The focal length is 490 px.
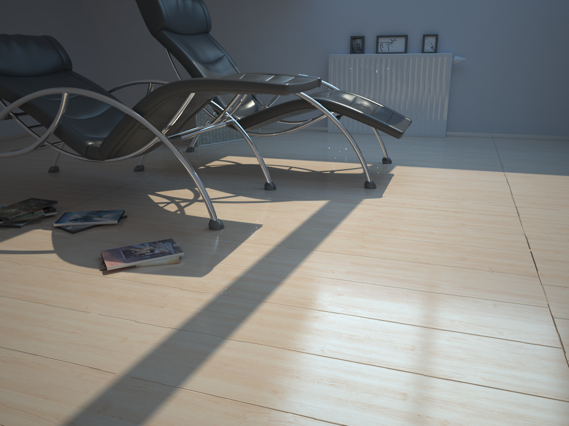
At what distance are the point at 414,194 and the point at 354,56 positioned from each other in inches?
96.2

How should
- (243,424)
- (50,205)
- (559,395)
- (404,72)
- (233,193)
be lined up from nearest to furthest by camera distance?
(243,424) → (559,395) → (50,205) → (233,193) → (404,72)

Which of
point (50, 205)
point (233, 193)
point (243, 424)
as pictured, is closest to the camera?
point (243, 424)

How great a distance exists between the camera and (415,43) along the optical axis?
190 inches

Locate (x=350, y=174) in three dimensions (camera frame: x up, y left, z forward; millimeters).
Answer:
(272, -468, 3472)

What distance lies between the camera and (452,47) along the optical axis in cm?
473

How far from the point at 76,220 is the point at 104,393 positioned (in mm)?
1425

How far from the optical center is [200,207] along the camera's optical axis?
2.77 meters

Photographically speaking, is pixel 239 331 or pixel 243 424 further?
pixel 239 331

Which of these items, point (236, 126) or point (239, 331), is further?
point (236, 126)

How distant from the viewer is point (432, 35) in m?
4.71

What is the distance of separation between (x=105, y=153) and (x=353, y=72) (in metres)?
3.11

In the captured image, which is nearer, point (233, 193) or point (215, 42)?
point (233, 193)

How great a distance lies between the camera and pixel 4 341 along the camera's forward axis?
150cm

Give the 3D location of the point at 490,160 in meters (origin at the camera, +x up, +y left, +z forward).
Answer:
(0.42, -1.62, 3.87)

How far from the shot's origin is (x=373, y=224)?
246 cm

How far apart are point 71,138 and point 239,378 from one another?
1.86m

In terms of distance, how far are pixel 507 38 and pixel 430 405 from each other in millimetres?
4304

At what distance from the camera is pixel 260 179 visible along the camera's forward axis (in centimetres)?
337

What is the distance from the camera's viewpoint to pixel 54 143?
3.06 m

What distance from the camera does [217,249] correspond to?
7.14 ft

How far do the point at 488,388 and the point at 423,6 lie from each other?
4287 millimetres

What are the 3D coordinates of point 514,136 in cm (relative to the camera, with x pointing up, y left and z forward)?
(75, -223, 478)
